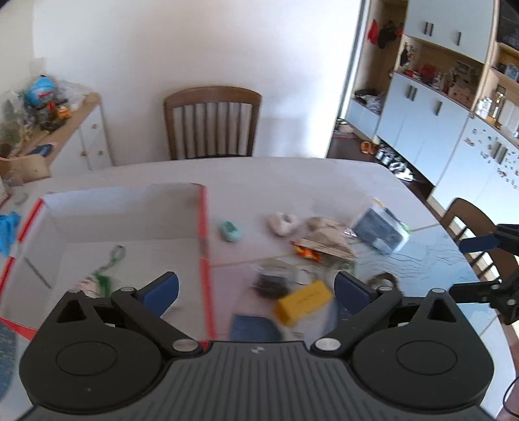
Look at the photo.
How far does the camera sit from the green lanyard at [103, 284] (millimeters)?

Looks like 285 mm.

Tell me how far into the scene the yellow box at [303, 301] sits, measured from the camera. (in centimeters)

Estimated at 29.7 cm.

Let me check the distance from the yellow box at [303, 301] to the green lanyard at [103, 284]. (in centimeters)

I'd say 27.7 cm.

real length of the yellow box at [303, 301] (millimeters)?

That's around 82 mm.

